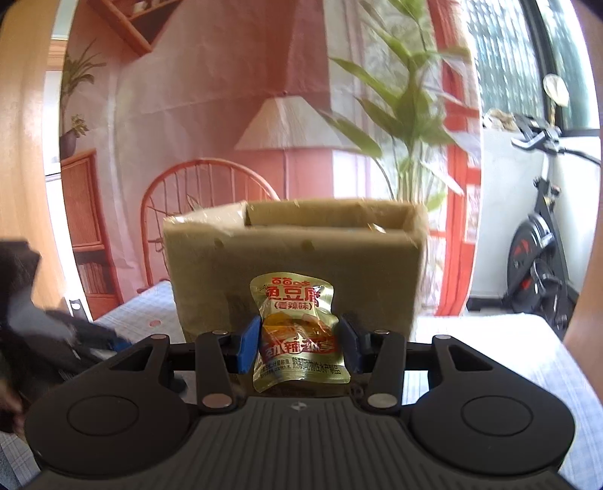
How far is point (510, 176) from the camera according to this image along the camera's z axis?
1236 millimetres

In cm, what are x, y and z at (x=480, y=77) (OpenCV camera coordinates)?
(118.9, -113.2, 127.7)

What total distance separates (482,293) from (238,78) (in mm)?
1662

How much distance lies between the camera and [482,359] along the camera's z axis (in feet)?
0.216

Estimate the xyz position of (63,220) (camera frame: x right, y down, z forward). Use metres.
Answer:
(-0.789, -0.104, 0.704)

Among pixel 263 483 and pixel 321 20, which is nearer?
pixel 263 483

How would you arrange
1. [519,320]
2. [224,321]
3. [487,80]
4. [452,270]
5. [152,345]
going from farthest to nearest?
[487,80] > [452,270] > [519,320] > [224,321] > [152,345]

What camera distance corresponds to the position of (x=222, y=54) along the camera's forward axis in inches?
21.10

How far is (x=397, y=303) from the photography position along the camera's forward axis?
0.221m

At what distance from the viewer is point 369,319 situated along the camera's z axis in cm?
23.4

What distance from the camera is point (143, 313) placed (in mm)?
542

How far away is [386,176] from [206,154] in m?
0.423

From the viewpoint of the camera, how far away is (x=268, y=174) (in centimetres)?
62.6

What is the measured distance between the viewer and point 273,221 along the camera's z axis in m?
0.471

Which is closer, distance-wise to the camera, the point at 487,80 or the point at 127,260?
the point at 127,260

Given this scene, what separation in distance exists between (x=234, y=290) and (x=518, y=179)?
1692mm

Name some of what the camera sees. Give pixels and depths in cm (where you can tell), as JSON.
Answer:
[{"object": "open-topped tan paper bag", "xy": [294, 264], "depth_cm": 24.3}, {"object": "tall leafy plant", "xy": [406, 113], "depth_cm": 55.6}, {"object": "gold snack packet", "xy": [299, 332], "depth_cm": 12.6}, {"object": "table", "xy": [527, 362], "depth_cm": 29.9}, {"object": "pale shade", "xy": [288, 124], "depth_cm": 58.5}, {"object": "exercise bike", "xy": [542, 234]}]

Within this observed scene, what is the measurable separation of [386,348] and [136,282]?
83.8 cm
